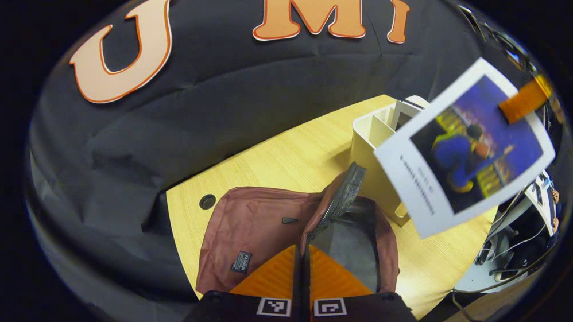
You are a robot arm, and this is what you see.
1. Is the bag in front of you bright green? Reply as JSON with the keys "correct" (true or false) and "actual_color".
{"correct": false, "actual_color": "maroon"}
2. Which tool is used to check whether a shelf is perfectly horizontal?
A spirit level
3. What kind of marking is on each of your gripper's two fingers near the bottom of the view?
Each finger has a black-and-white square fiducial tag on it.
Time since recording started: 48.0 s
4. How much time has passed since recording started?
48.0 s
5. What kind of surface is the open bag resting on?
A light wooden tabletop
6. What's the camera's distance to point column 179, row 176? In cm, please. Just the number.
53.2
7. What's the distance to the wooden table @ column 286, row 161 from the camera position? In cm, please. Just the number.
58.2
